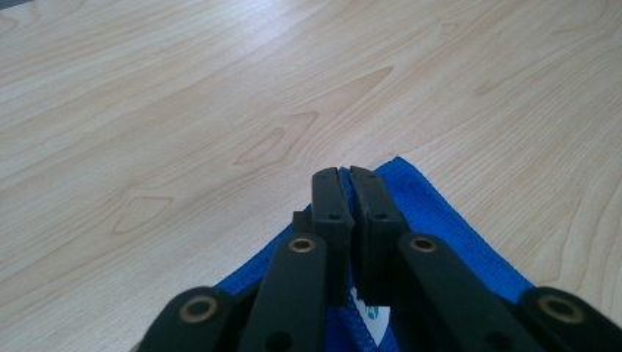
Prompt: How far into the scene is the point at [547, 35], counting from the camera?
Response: ~26.8cm

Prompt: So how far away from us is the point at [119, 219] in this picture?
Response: ~15.9cm

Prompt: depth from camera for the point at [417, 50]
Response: ~24.1cm

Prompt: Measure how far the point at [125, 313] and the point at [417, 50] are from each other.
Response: ~24.7cm

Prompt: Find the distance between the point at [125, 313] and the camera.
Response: ~14.0cm

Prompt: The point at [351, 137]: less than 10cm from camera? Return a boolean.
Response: false

